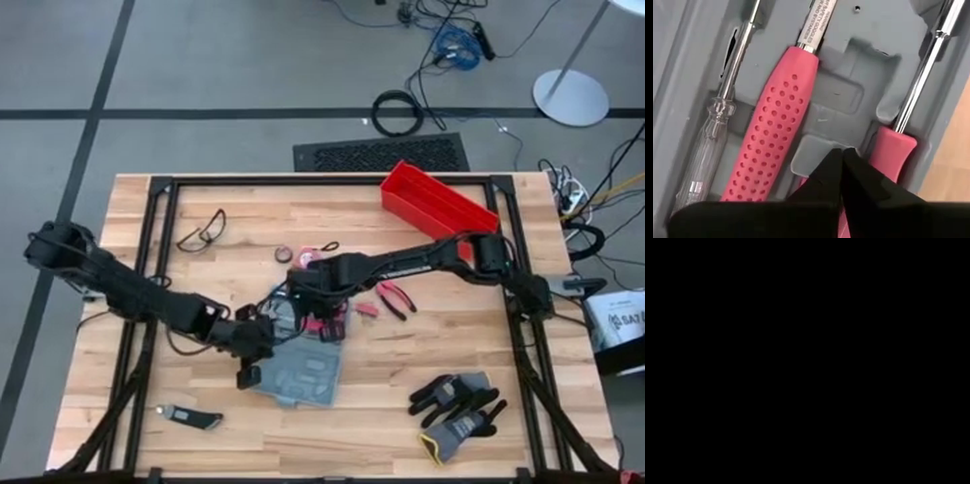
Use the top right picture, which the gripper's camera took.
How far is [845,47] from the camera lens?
0.339ft

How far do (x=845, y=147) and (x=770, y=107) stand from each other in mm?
42

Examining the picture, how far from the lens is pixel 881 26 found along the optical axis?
0.339ft

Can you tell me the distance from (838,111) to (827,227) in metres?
0.081

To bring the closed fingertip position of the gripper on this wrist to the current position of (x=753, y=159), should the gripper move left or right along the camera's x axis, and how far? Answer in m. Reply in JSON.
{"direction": "left", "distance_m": 0.042}

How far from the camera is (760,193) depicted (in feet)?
0.349

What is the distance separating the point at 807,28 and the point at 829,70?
0.022 m

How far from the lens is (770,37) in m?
0.105

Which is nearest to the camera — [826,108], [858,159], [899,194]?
[899,194]

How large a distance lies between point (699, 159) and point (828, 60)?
80 millimetres

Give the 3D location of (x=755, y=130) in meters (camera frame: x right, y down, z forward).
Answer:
(-0.026, 0.005, 0.101)

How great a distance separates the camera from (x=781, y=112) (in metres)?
0.101

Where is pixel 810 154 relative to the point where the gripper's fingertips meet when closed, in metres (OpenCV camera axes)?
(-0.014, -0.001, -0.001)

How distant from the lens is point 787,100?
101 millimetres

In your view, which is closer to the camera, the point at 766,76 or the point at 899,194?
the point at 899,194

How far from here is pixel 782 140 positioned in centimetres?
10.4

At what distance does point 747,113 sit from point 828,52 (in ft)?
0.169

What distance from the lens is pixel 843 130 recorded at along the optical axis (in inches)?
4.43

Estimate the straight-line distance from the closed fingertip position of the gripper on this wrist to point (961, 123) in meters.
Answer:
0.075

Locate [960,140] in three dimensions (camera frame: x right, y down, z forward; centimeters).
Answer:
(8.6, 1.2, 12.0)

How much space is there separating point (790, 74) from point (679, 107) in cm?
5.2

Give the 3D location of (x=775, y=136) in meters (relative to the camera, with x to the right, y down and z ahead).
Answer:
(-0.017, 0.008, 0.104)

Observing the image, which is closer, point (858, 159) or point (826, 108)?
point (858, 159)

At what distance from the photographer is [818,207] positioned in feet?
0.112

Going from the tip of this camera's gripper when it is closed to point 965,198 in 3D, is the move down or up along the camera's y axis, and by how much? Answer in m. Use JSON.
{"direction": "down", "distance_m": 0.029}

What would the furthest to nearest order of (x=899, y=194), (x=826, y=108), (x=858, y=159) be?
(x=826, y=108)
(x=858, y=159)
(x=899, y=194)
